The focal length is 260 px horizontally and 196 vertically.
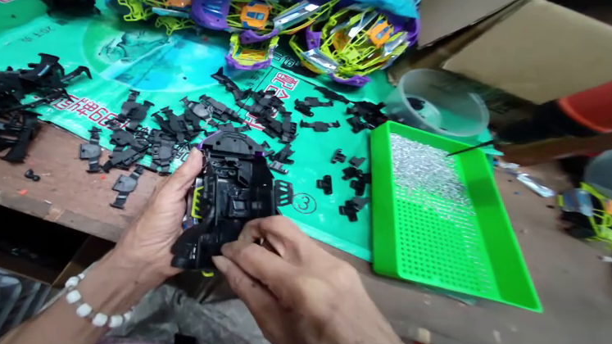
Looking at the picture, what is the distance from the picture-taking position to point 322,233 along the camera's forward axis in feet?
1.016

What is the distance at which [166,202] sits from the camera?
16.9cm

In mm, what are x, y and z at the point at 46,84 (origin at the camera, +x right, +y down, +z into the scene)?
(-259, -118, 182)

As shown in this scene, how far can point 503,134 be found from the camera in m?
0.311

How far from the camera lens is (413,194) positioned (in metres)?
0.394

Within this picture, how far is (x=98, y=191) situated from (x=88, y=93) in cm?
15.9

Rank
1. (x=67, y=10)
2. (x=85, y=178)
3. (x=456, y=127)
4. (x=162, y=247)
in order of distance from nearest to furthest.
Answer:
(x=162, y=247) < (x=85, y=178) < (x=67, y=10) < (x=456, y=127)

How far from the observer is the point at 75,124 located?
19.9 centimetres

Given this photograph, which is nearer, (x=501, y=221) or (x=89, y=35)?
(x=89, y=35)

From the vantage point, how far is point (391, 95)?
0.476 meters

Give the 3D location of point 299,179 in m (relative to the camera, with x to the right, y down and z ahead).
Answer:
(-0.010, 0.012, 0.325)

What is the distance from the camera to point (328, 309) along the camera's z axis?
13.9cm

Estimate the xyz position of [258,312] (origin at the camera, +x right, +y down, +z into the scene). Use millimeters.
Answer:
(-29, 106, 158)

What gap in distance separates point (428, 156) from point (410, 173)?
0.059 metres

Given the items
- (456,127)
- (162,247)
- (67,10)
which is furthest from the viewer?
(456,127)

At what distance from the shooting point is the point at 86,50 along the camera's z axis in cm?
24.2

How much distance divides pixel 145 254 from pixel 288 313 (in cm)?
10.3

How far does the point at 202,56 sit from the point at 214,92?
9.1 cm

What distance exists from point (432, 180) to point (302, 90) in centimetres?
23.8

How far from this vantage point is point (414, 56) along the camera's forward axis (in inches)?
18.74

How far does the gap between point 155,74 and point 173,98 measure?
58mm

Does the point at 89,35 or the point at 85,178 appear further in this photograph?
the point at 89,35
